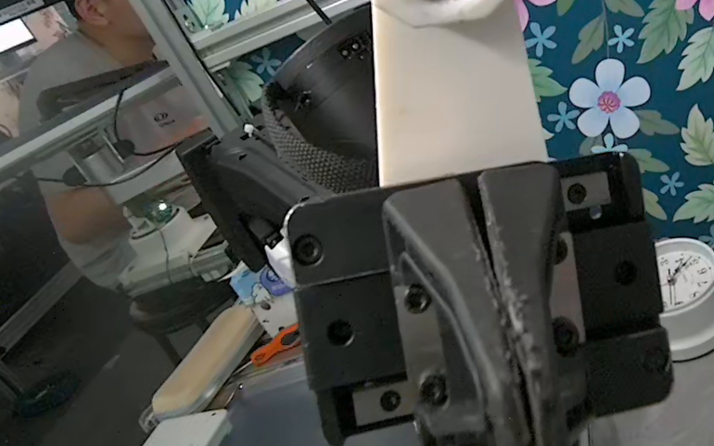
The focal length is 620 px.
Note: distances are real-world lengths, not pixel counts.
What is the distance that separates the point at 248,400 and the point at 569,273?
0.77 metres

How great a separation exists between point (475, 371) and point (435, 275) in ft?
0.09

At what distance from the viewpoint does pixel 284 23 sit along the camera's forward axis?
2.167ft

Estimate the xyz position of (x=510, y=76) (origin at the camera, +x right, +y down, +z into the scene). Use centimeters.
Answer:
(4.3, -3.9, 16.9)

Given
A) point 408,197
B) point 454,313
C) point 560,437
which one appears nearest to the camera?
point 560,437

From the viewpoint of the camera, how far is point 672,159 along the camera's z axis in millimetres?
642

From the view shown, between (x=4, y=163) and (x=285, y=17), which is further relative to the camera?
(x=4, y=163)

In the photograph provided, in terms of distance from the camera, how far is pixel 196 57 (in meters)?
0.71

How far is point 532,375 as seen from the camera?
0.310 feet

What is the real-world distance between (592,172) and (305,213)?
8.1 centimetres

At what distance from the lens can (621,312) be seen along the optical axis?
6.58 inches

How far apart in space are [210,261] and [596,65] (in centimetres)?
87.8

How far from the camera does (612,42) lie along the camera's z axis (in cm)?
59.8

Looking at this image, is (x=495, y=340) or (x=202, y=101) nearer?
(x=495, y=340)

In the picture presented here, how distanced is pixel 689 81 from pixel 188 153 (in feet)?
1.58

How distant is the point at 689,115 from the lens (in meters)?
0.61

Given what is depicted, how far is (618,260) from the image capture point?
167 millimetres

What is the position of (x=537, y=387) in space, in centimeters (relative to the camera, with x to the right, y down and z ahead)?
(2.8, 2.3, 9.4)

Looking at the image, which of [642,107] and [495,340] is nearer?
[495,340]

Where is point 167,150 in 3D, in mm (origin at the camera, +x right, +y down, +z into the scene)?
(-218, -88, 870)

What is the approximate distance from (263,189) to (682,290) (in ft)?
1.28

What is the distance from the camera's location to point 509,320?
0.11 m

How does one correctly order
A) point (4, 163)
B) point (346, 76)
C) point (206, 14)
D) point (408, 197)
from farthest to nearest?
point (4, 163) → point (206, 14) → point (346, 76) → point (408, 197)
